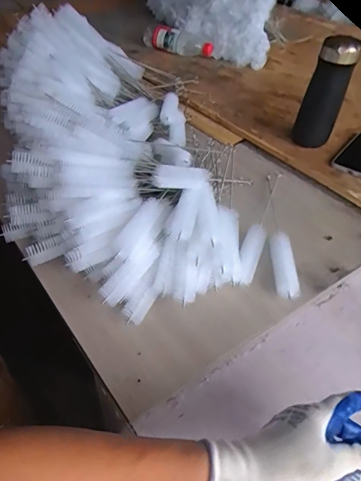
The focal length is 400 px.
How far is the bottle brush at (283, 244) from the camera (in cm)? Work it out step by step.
Edges: (268, 174), (290, 299)
Physical span across the line of sight ≈ 21.7 cm
Span in the image = √((290 − 268)² + (299 − 174)²) = 127 px
Depth = focal length × physical span / span in the image = 400 × 21.7 / 127 = 68.3 cm
